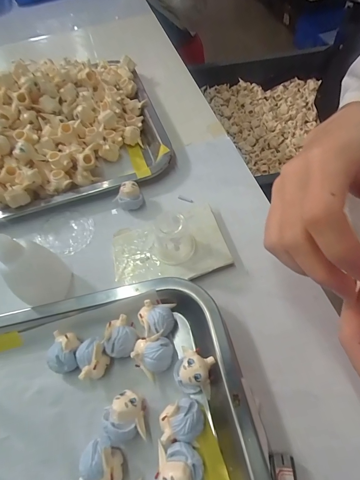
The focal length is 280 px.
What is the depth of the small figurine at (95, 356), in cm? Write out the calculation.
Edges: (92, 338), (92, 379)
Real size ≈ 3.0 cm
Size in pixels = 379 - 338 = 41 px
Depth = focal length × real size / size in pixels = 280 × 3.0 / 41 = 20.5 cm
